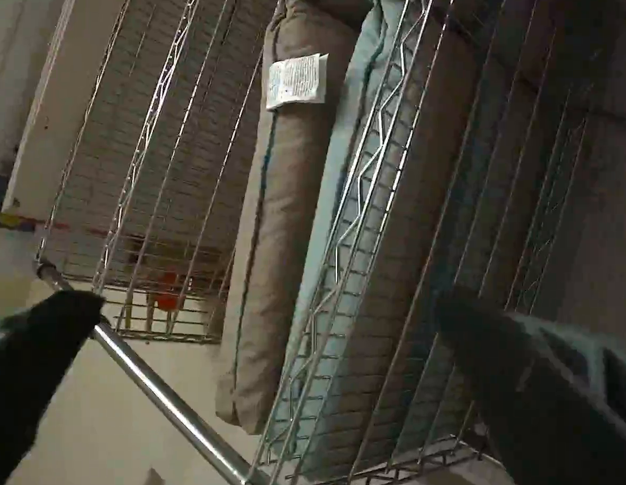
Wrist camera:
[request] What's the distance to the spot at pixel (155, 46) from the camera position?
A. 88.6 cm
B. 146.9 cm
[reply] A.
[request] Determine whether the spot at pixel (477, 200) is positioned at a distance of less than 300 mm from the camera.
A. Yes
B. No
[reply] B.
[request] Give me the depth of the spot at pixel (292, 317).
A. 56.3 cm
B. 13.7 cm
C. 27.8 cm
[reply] A.
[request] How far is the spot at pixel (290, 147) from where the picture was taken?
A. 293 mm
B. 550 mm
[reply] B.
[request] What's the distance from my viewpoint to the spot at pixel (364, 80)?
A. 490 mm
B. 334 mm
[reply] A.
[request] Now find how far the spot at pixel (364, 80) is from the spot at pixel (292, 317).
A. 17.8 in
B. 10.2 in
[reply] B.
